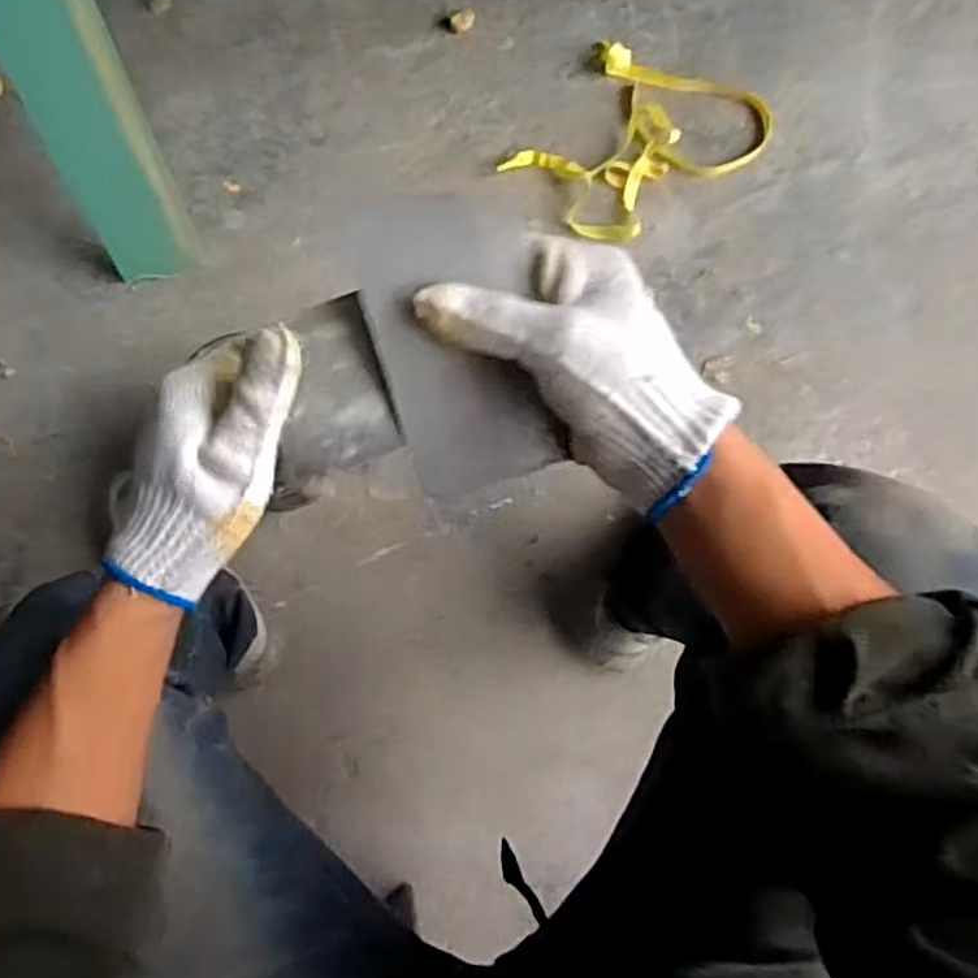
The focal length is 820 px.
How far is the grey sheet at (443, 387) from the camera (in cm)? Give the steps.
Endpoints: (415, 194), (489, 493)
True size ≈ 13.7 cm
Size in the image = sqrt((489 - 415)^2 + (493 - 194)^2) = 308 px
Distance from the camera = focal length * true size / size in the image = 820 * 13.7 / 308 = 36.5 cm
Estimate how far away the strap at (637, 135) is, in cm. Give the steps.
Endpoints: (705, 79), (576, 236)
True size ≈ 23.6 cm
Size in the image = sqrt((705 - 576)^2 + (236 - 79)^2) = 203 px
Distance from the camera = focal length * true size / size in the image = 820 * 23.6 / 203 = 95.3 cm
